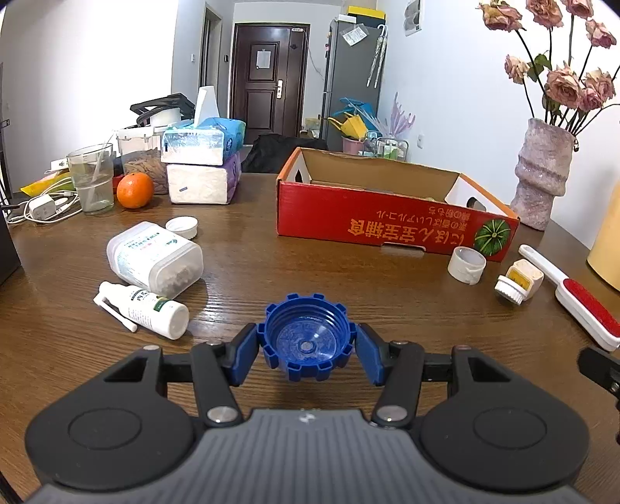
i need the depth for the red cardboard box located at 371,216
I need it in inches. Roughly 13.0 in
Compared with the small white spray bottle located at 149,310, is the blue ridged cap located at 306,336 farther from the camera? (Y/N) N
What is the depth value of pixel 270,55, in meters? Roughly 3.643 m
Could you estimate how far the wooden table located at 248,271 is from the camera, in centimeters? Roughly 28.8 cm
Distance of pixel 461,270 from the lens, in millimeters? Roughly 298 mm
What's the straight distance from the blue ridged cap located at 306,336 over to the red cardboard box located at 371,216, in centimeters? Roughly 21.0 cm
